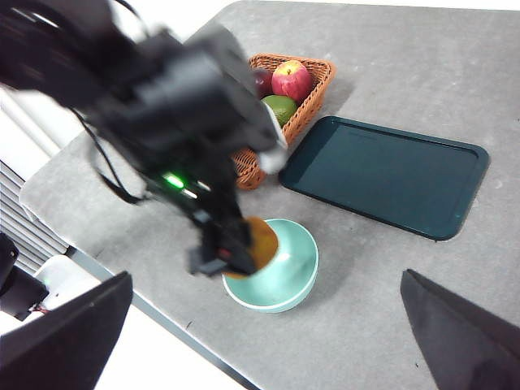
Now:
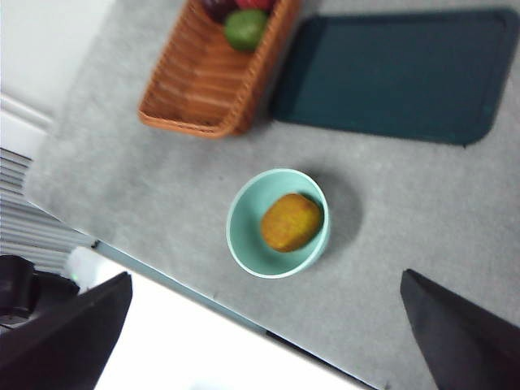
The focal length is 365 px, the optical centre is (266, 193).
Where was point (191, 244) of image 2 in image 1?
[177, 274]
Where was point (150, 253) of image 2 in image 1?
[133, 274]
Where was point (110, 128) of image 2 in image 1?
hidden
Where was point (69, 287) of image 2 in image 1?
[38, 289]
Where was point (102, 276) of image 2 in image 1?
[75, 288]
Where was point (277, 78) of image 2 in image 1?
[291, 154]
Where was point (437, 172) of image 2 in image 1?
[411, 256]
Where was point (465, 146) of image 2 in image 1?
[436, 241]
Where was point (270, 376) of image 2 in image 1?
out of view
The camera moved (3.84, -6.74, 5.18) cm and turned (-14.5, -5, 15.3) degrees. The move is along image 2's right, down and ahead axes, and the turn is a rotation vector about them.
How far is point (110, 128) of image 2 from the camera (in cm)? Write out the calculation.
In image 1: hidden, so can't triangulate
Depth by eye ≈ 66.8 cm
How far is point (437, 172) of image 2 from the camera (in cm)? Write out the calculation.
In image 1: (411, 256)
Lens distortion: small
Without the rotation = (411, 256) rotated by (14.5, 5, -15.3) degrees = (449, 118)
Parallax in y = 118 − 172 = -54 px
Pixels from centre = 118 − 193 = -75 px
Depth = (focal length × move down − pixels from centre × move ahead) / parallax = (365 × (-6.74) − (-75) × 5.18) / (-54) = (-2460.1 − (-388.5)) / (-54) = -2071.6 / (-54) = 38.4 cm
